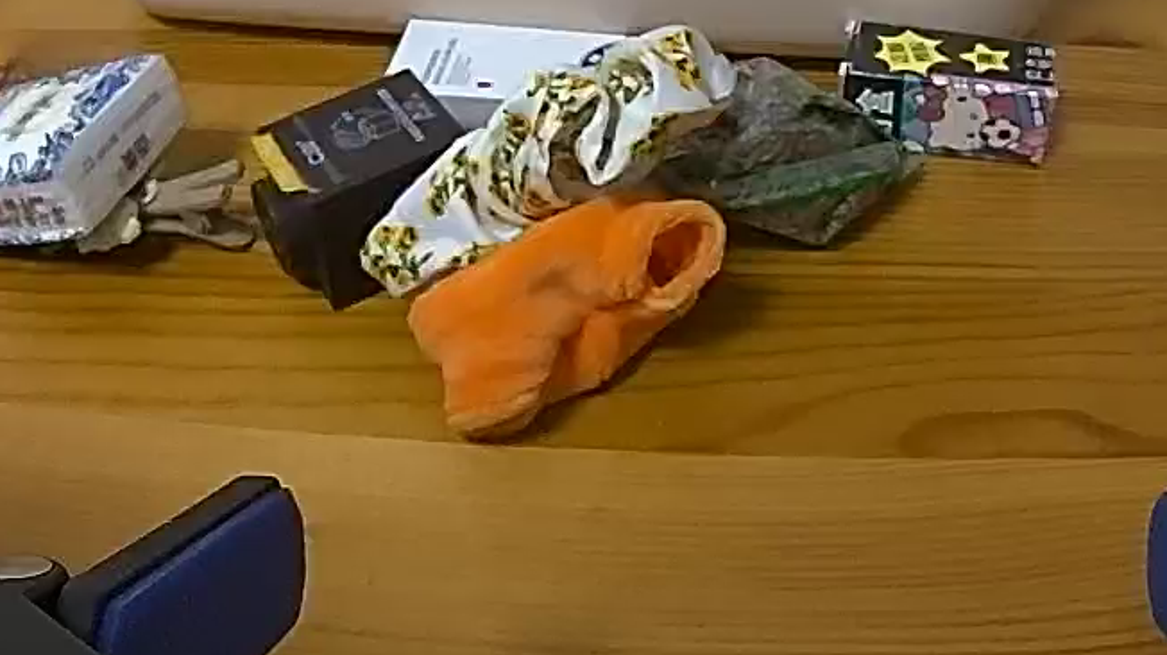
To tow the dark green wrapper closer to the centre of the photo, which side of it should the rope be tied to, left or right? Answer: left
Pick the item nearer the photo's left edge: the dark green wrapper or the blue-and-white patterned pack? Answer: the blue-and-white patterned pack
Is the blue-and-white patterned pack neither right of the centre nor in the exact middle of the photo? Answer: yes
